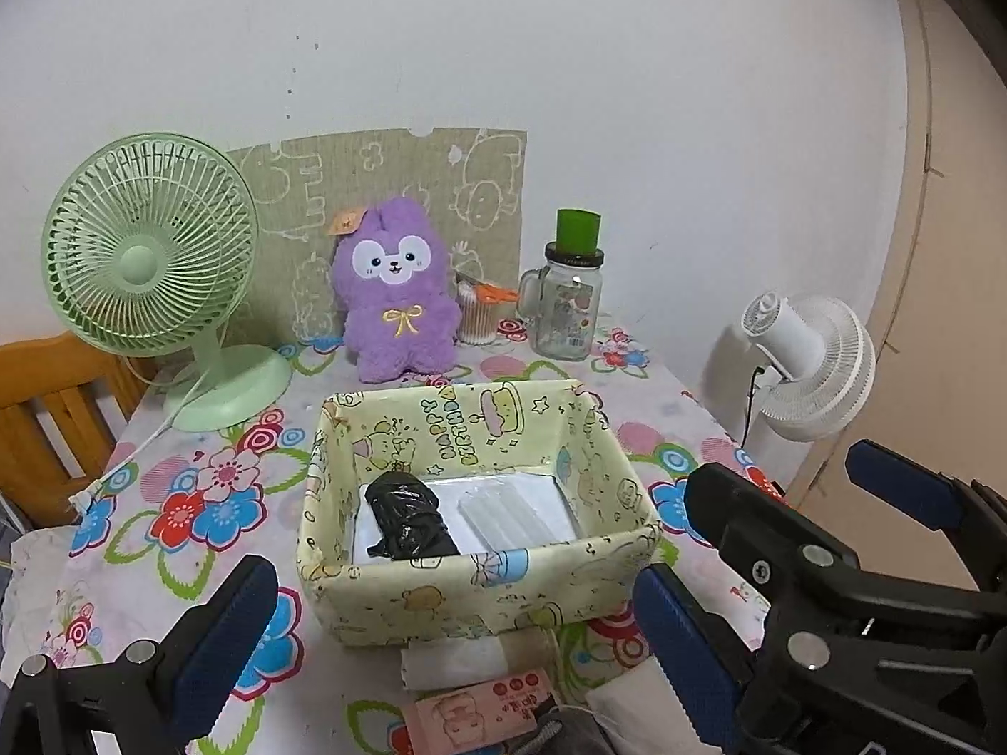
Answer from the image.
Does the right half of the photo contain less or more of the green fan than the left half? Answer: Less.
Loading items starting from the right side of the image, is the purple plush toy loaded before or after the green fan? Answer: Before.
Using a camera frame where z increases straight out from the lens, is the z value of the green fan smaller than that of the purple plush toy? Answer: Yes.
